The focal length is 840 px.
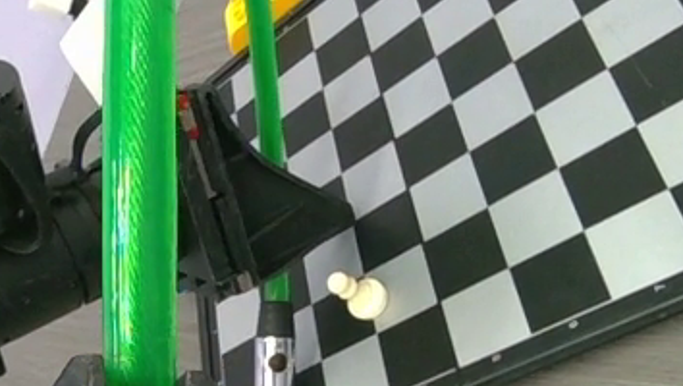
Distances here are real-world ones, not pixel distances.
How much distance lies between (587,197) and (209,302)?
0.234m

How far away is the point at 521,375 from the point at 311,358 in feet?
0.380

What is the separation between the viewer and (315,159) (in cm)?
51.3

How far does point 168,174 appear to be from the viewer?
4.81 inches

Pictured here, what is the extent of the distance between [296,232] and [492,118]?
11.1 centimetres

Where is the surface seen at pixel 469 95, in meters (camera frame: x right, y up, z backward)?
(0.062, 0.048, -0.461)

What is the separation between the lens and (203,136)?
378 mm

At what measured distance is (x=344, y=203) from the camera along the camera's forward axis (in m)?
0.458

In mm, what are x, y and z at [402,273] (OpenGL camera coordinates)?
(29, -41, -435)

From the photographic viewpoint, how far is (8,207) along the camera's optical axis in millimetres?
315

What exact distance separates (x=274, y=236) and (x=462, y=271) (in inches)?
3.56

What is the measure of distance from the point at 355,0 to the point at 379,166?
133mm

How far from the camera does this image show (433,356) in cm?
40.2

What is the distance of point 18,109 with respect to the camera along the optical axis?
30.6 centimetres

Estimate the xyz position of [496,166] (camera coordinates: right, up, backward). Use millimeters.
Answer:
(71, 11, -430)

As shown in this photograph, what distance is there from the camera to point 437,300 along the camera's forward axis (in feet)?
1.360

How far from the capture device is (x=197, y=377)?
132 mm

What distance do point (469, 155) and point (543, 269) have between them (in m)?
0.079
